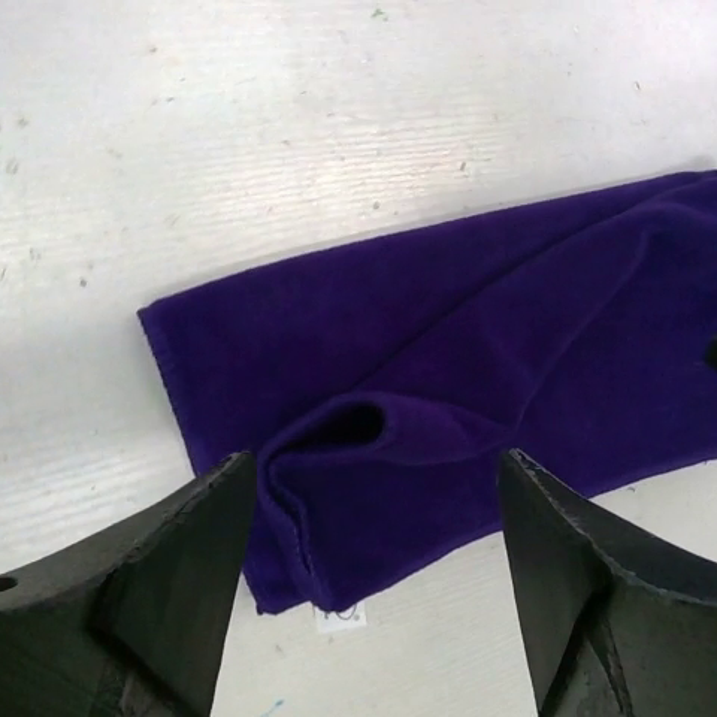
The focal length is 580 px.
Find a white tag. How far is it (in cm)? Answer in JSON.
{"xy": [351, 619], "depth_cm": 27.3}
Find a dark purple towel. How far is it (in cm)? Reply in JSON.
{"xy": [381, 365], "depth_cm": 25.1}
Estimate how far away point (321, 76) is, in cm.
23.4
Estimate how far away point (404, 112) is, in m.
0.25
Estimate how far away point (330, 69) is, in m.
0.23
